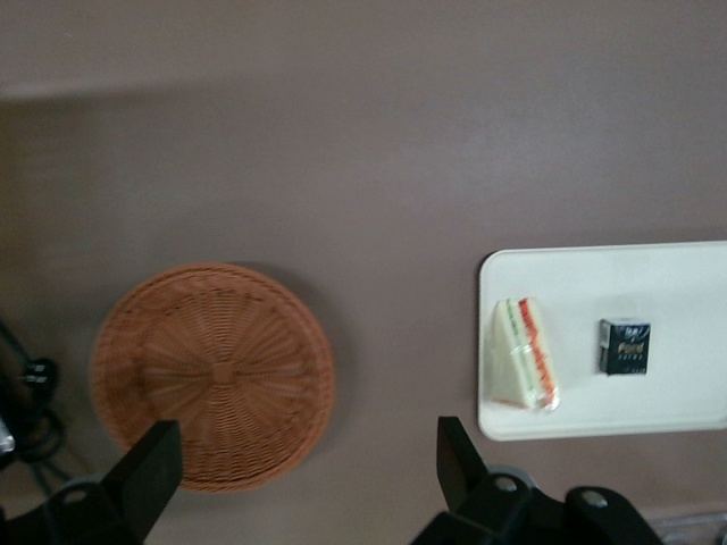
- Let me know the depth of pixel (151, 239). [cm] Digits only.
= 56.0
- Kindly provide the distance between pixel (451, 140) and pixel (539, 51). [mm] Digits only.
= 151
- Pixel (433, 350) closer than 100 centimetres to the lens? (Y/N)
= Y
